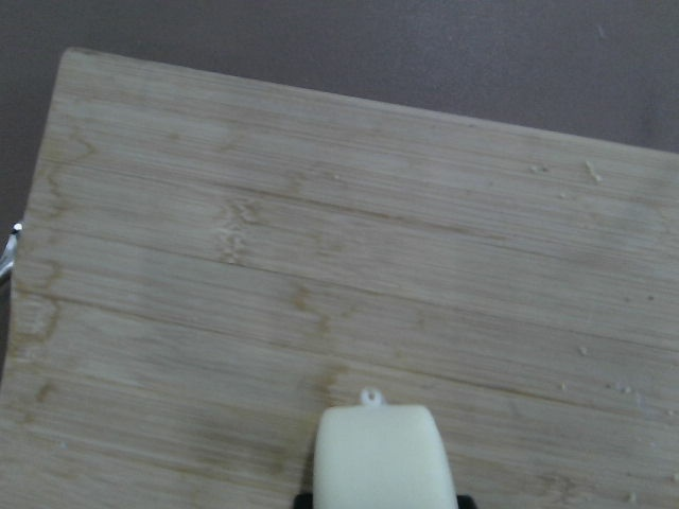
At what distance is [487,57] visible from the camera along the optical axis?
0.181 meters

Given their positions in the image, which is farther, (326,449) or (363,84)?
(363,84)

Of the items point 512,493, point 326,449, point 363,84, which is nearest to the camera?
point 326,449

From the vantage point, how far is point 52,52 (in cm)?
18.7

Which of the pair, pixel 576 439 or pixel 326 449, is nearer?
pixel 326 449

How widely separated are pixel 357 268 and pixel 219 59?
3.77 inches

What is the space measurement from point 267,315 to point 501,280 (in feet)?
0.253

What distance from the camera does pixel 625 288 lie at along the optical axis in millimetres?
158

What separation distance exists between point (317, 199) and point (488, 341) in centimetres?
7.2

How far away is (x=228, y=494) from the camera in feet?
0.513

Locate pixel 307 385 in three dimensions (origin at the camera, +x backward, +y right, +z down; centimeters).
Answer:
(-15.9, -1.1, 4.3)

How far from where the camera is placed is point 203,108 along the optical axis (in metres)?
0.168

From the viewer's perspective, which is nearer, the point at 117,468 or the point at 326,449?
the point at 326,449

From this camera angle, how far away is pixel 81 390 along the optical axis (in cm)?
16.1

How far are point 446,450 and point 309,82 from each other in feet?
0.448

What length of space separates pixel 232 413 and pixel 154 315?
1.62 inches

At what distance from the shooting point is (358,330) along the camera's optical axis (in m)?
0.160

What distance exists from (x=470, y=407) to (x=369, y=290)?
4.9 cm

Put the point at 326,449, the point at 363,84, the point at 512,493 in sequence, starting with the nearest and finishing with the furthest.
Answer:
the point at 326,449
the point at 512,493
the point at 363,84

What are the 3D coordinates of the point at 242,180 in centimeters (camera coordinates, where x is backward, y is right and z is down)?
(-16.5, -3.3, -2.4)

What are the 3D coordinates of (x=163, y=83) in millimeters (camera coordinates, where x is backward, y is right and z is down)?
(-169, -61, -58)

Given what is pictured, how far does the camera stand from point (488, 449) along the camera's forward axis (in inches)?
6.11

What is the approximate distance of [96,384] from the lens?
0.161 meters
